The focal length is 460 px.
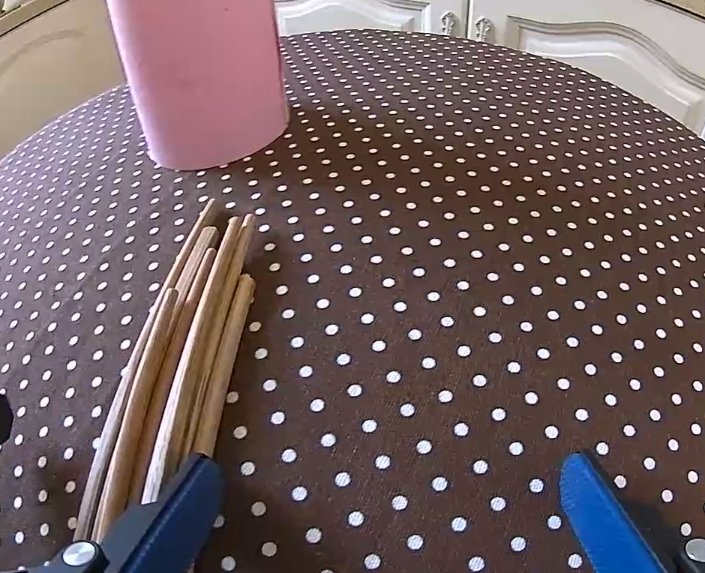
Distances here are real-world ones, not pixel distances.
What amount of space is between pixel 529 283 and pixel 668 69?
0.495 m

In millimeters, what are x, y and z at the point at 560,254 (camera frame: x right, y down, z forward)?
(80, -14, 166)

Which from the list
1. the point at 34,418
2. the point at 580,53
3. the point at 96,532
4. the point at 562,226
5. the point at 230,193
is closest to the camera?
the point at 96,532

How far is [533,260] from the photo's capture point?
0.164 meters

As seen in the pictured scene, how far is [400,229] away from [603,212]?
9.3 cm

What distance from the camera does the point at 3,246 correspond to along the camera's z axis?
7.89 inches

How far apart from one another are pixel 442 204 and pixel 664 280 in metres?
0.097

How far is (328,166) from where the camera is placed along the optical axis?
0.213 m

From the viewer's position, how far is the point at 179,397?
121 mm

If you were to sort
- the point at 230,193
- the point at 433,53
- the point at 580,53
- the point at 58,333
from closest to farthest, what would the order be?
the point at 58,333 < the point at 230,193 < the point at 433,53 < the point at 580,53

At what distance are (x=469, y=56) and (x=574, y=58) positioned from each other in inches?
11.28

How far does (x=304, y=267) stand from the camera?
0.168m

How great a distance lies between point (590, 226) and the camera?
176 millimetres

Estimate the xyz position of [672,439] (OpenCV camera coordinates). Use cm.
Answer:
(9.7, 4.5, 11.1)

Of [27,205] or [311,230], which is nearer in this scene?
[311,230]

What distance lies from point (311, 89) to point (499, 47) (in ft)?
0.553

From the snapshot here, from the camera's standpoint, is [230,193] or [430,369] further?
[230,193]

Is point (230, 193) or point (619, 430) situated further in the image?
point (230, 193)

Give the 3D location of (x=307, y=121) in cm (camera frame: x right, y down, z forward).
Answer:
(-2.6, -9.2, 24.6)

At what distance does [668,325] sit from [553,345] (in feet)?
0.166

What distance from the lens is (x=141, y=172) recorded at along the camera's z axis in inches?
8.93

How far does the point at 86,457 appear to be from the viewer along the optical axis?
121mm

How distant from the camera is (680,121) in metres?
0.456
